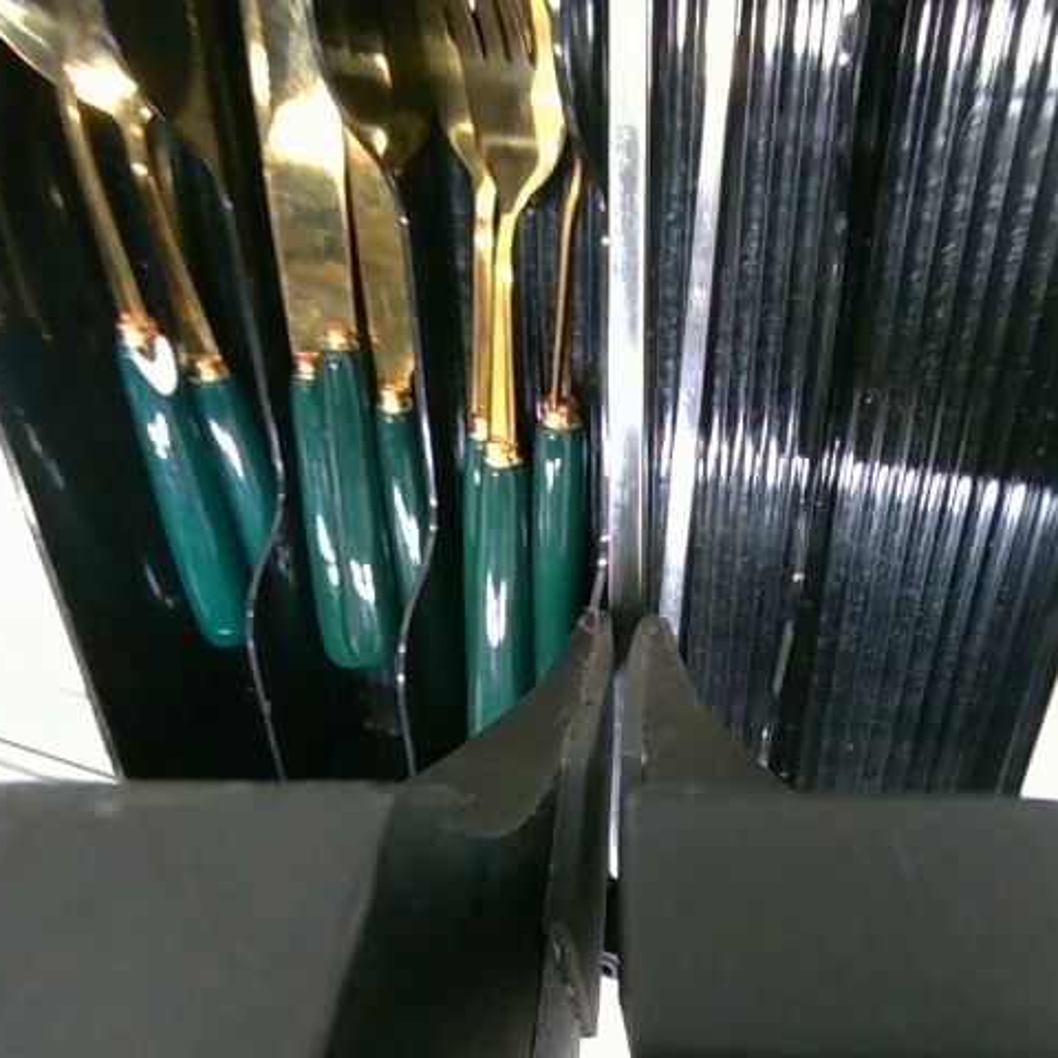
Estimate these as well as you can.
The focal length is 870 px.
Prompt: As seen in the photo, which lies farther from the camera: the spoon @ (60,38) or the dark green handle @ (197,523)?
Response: The dark green handle sits farther back.

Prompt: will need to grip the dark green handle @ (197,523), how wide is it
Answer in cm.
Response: Around 1.4 cm across.

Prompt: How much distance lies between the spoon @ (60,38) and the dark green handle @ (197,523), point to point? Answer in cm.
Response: Approximately 10.3 cm.

